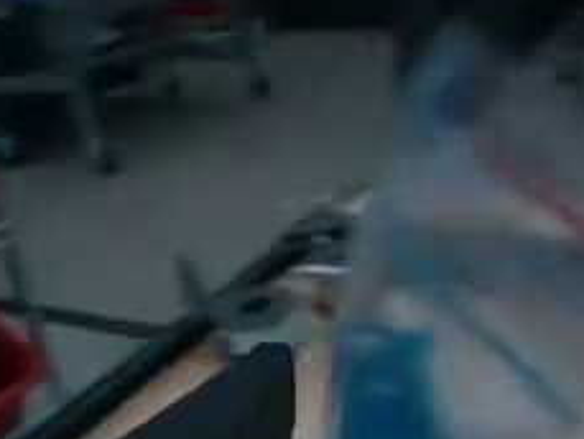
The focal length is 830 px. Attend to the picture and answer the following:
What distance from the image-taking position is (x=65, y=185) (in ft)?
11.881

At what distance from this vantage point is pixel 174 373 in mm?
626

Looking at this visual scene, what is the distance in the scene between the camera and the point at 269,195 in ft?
10.240

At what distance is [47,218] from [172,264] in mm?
841

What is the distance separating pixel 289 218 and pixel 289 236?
210.4 cm

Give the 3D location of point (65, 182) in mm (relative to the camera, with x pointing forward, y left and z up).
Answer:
(3658, 948, 155)

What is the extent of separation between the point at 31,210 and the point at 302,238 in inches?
110.75

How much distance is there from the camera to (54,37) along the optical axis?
3.639 meters

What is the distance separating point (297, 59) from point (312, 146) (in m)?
1.641

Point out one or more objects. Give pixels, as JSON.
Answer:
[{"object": "bag", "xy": [455, 322]}]

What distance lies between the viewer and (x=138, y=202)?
3.267 m

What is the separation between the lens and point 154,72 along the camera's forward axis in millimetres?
4685

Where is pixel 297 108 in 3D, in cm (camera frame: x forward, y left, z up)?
(412.5, -3.7, 54.6)

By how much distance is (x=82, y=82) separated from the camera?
147.28 inches

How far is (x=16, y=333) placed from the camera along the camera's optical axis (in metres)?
1.461

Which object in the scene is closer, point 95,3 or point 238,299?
point 238,299

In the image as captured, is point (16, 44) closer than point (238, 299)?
No
